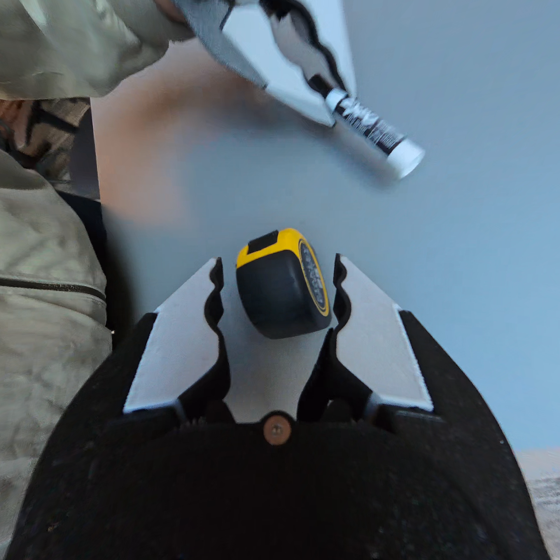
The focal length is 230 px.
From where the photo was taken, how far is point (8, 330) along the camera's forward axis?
0.220m

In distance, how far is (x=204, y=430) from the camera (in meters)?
0.051

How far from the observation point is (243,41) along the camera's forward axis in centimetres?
15.9

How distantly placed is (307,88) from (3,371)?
0.347m

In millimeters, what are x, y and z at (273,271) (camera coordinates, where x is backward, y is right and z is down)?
(-155, -4, -5)

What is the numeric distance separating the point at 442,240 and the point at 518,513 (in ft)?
0.590

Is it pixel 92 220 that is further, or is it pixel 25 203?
pixel 92 220

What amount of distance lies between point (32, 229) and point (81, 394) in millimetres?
295

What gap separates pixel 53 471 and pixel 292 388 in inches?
7.52

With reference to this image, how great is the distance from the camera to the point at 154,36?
8.20 inches

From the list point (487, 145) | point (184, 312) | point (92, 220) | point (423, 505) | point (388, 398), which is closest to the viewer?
point (423, 505)

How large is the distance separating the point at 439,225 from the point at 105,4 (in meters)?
0.317

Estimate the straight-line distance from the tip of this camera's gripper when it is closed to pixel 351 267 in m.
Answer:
0.051

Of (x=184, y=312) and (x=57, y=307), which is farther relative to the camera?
(x=57, y=307)

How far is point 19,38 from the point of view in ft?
0.661

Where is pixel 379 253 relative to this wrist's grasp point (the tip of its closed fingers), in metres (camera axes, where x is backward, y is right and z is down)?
(-0.050, 0.087, -0.008)

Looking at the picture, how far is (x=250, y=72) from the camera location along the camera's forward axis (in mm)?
169

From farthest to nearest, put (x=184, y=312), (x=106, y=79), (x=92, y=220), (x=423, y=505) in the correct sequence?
(x=92, y=220) > (x=106, y=79) > (x=184, y=312) > (x=423, y=505)

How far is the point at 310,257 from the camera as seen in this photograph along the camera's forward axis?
0.614ft

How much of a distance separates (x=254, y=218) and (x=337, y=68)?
0.472ft

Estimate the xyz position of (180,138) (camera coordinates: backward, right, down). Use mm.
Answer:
(-334, -142, -201)

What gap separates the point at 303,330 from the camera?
0.166m

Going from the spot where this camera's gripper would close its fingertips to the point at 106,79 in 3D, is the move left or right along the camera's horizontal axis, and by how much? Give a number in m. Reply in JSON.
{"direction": "left", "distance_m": 0.173}

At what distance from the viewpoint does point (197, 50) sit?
1.124 ft

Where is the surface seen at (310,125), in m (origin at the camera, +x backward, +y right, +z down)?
(-0.248, 0.032, -0.163)

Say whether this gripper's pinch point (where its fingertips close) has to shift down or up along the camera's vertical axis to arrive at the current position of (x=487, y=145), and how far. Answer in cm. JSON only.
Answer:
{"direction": "up", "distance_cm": 8.8}

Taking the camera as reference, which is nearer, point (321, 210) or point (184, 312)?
point (184, 312)
